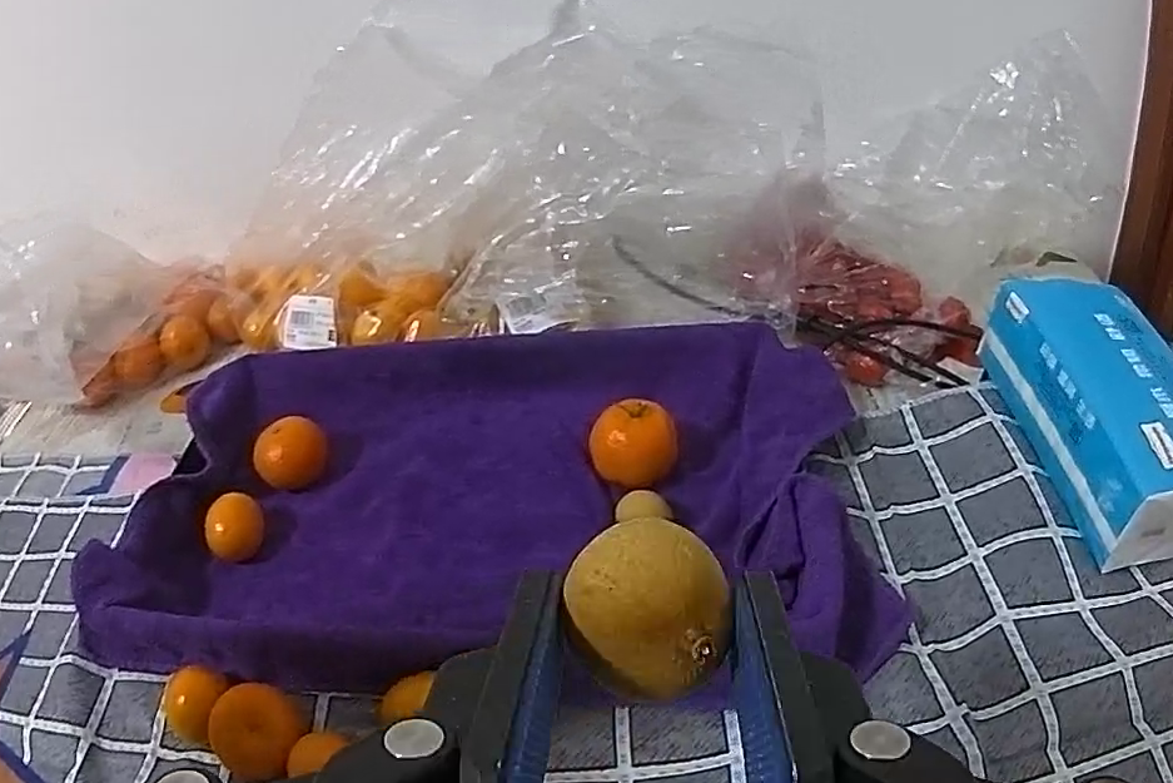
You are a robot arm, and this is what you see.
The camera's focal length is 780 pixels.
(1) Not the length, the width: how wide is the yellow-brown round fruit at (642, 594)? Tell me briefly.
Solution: Probably around 0.025 metres.
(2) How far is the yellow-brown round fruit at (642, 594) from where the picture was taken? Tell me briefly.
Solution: Its depth is about 0.108 metres.
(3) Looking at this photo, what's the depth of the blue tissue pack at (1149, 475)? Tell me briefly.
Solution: Roughly 0.276 metres from the viewpoint.
